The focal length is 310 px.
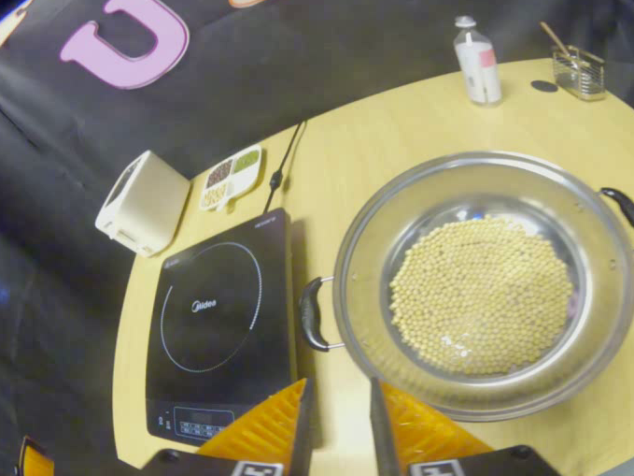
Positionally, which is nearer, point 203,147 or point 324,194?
point 324,194

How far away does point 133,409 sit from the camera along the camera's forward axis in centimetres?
41.7

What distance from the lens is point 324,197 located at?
0.461 metres

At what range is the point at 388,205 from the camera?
0.314 metres

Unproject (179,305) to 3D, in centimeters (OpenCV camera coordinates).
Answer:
(-20.4, 10.8, 39.8)

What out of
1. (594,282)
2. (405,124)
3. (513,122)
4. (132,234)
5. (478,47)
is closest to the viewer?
(594,282)

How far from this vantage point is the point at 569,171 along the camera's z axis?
279 millimetres

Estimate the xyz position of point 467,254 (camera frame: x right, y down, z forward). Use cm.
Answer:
(16.3, 1.9, 29.6)

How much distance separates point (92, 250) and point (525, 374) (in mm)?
1109

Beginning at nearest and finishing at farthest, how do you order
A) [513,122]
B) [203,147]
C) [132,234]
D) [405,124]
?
[513,122] → [405,124] → [132,234] → [203,147]

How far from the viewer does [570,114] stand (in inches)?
12.42

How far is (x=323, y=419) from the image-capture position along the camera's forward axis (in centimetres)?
27.8

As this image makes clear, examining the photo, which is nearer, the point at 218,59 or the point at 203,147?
the point at 218,59

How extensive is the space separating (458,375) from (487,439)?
8.4 cm

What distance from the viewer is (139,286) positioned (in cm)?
60.9

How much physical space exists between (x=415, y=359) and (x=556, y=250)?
200mm

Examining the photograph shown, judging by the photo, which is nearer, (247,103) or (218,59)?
(218,59)

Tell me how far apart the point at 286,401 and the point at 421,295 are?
22.9 cm

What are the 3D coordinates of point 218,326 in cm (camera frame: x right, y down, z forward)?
(-12.6, 12.3, 34.6)

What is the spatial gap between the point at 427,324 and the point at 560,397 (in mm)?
162

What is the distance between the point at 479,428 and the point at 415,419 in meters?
0.200

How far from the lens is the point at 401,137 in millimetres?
458

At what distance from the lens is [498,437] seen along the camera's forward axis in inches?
7.11
